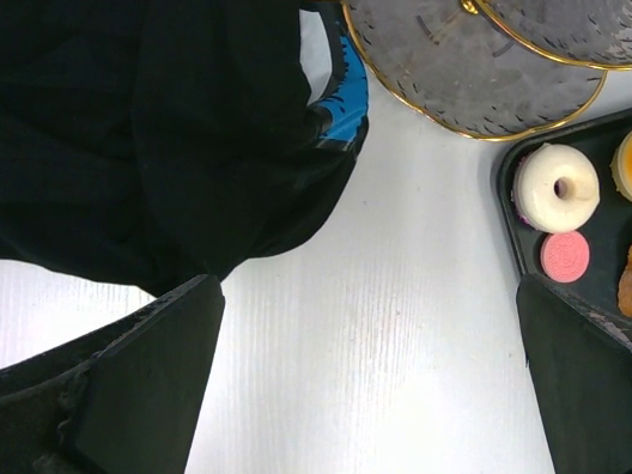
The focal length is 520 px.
Starting at the middle of the photo, does the path to the black cloth seen at (104, 157) head away from or towards the left border? Towards.
If this photo were printed as a transparency, would the white donut appear on the right or left when viewed face-down? Left.
Poking the black cloth seen at (104, 157) so it moves toward the image's vertical centre line: left or right side? Left.
